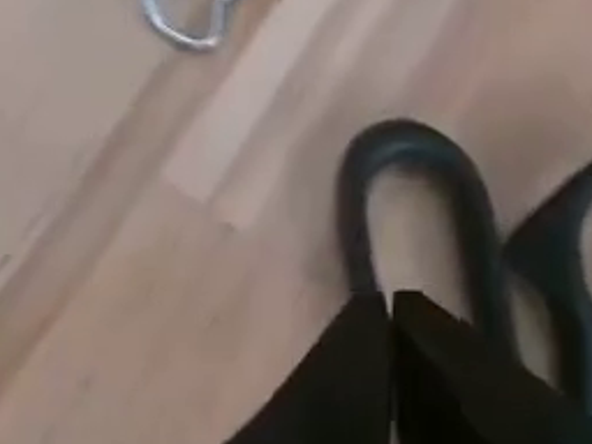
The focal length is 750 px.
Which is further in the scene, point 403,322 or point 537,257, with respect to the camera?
point 537,257

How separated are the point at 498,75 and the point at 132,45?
6.7 centimetres

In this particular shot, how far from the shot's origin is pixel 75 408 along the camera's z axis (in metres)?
0.120

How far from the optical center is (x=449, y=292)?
0.440ft

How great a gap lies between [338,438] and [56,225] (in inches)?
2.93

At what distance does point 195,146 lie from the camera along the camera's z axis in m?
0.128

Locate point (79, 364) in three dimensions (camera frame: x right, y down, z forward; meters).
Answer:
(-0.034, 0.022, 0.121)

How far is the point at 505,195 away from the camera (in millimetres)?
137

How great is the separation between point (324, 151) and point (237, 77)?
2.0cm

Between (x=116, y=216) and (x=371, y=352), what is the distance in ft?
0.191

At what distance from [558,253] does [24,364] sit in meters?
0.090

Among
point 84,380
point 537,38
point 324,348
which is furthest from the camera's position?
point 537,38

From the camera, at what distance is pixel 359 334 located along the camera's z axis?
0.088 m

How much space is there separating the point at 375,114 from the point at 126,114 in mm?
44

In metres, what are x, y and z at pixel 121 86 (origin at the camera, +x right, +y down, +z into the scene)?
(-0.029, -0.023, 0.127)

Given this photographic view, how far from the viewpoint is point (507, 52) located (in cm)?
14.1

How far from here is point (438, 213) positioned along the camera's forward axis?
0.135 metres

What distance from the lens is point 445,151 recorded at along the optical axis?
0.421ft

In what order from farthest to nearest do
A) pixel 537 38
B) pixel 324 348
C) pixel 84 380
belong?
1. pixel 537 38
2. pixel 84 380
3. pixel 324 348

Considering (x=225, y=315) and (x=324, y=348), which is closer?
(x=324, y=348)

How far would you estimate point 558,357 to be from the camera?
133 millimetres

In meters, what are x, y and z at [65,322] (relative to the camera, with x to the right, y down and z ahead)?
(-0.036, 0.016, 0.122)
